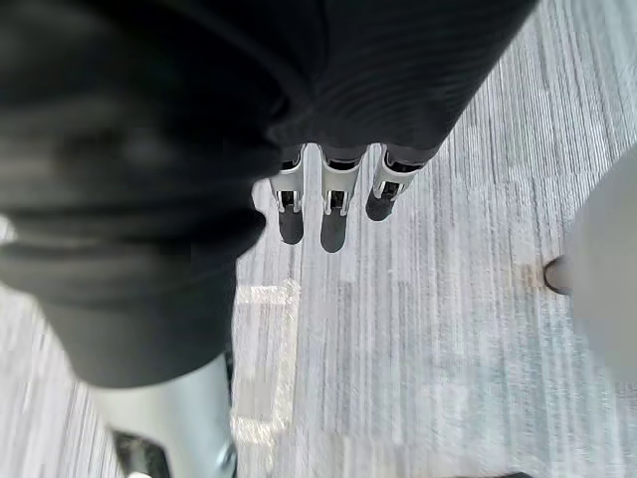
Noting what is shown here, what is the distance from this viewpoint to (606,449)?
0.382 m

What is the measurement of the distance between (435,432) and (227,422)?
50.4 cm

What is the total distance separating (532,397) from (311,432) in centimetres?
34.6

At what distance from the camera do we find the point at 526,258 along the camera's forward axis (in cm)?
46.6

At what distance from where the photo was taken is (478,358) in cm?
45.7

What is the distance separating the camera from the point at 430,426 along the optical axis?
458mm

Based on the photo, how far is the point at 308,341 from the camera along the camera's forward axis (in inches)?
21.95

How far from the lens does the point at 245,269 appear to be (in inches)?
25.26

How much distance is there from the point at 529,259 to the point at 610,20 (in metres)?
0.447

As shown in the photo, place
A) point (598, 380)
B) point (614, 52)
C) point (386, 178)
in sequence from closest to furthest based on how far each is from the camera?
point (386, 178)
point (598, 380)
point (614, 52)

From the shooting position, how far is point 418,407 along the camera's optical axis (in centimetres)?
46.9

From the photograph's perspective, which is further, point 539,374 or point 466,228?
point 466,228

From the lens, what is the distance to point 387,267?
0.536 meters

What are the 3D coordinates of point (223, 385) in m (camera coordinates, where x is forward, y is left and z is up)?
(0.063, 0.018, -0.029)

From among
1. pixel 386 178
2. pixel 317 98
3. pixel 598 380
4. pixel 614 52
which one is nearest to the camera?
pixel 317 98

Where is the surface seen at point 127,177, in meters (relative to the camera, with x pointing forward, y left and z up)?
(0.042, 0.026, 0.010)

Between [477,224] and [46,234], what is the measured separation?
0.560 metres

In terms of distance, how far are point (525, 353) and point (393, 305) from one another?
19.7 centimetres

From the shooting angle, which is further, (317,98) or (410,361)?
(410,361)

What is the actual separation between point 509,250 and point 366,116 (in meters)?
0.509

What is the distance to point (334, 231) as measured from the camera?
172mm

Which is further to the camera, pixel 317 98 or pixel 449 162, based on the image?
pixel 449 162

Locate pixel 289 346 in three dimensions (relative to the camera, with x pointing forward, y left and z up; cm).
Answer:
(56.9, 3.9, -18.4)
